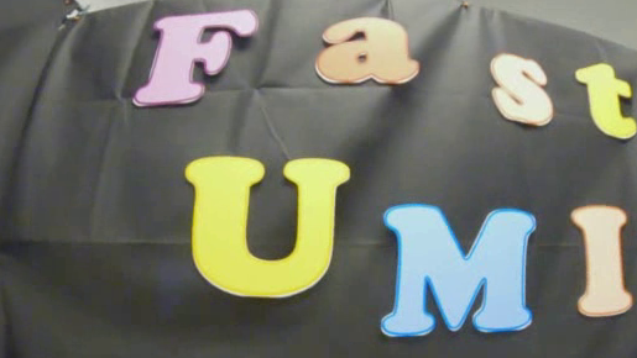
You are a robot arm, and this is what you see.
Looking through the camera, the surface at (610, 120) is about 99.3 cm away.
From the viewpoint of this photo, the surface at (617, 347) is 77.1 cm away.
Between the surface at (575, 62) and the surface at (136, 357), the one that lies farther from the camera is the surface at (575, 62).
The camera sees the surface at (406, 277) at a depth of 85.7 cm.
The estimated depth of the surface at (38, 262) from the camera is 83.0 cm.
